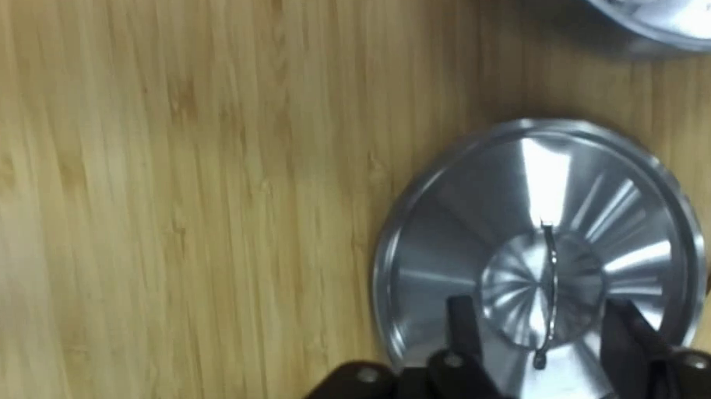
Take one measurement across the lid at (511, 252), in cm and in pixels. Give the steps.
Actual span: about 12.0 cm
Opposite edges: (398, 199), (692, 338)
Apparent span = sqrt((692 - 398)^2 + (338 - 199)^2) = 325 px
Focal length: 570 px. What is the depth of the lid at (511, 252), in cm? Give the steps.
Depth = focal length * actual span / apparent span = 570 * 12.0 / 325 = 21.0 cm
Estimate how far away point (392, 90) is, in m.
0.199
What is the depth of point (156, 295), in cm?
20.9
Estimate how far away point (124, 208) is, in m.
0.203
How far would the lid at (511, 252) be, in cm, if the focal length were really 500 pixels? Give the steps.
Depth = focal length * actual span / apparent span = 500 * 12.0 / 325 = 18.5 cm
